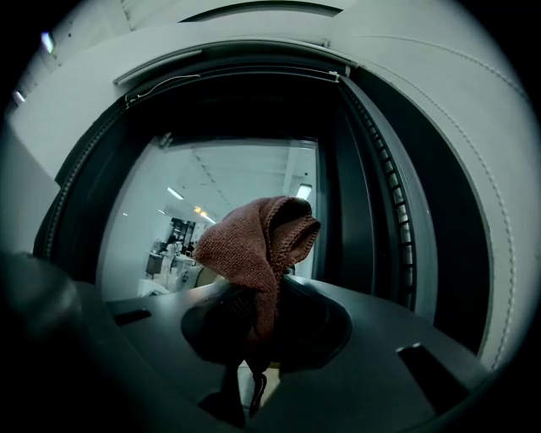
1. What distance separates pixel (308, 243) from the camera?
The depth of pixel (308, 243) is 10.8 cm.
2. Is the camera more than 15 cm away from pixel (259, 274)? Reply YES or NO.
NO
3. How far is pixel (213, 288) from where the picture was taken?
The range from the camera to pixel (213, 288) is 6.8 cm.
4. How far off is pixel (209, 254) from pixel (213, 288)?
Measured in 3D, the distance from pixel (213, 288) to pixel (209, 254) is 2.2 cm.
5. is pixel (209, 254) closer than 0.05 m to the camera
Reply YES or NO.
NO
